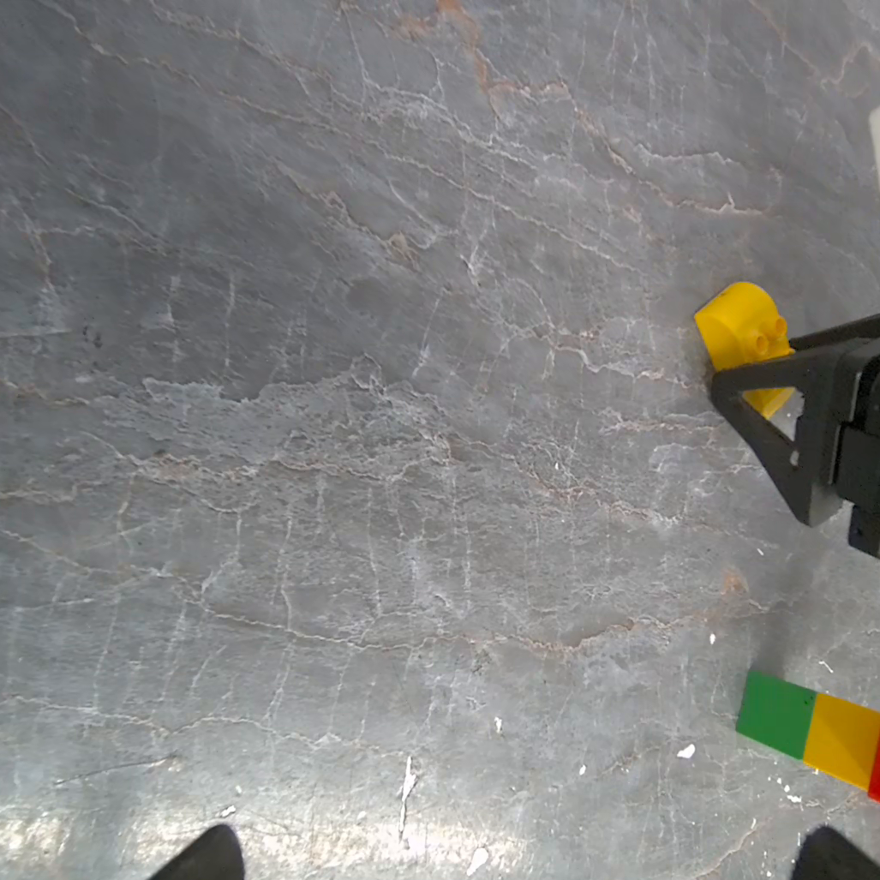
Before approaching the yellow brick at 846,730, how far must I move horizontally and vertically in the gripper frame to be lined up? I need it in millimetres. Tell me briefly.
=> You'd move 145 mm right and 105 mm down.
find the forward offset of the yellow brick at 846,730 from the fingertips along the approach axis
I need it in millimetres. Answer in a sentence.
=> The axial distance from the jaws to the yellow brick at 846,730 is 127 mm.
